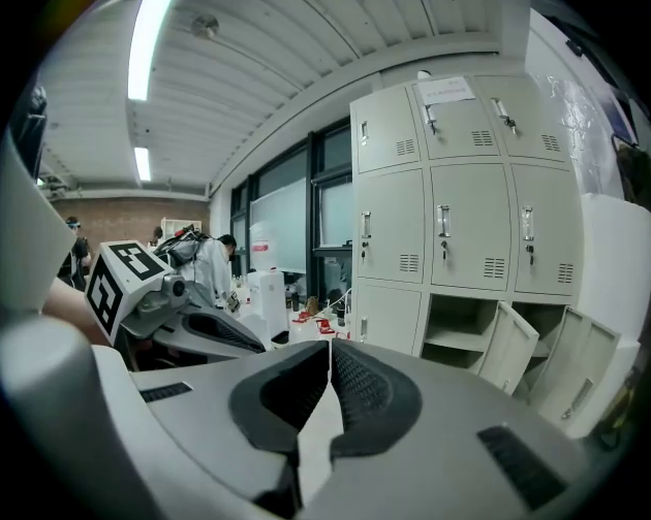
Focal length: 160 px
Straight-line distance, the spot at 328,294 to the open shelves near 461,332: 1.52 m.
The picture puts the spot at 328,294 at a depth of 1.93 m.
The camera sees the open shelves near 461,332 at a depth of 0.54 m.
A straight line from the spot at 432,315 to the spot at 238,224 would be 3.80 m long.
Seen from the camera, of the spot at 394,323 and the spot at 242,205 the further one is the spot at 242,205.
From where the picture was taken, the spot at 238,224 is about 3.29 m away.
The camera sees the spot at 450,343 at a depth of 0.49 m.
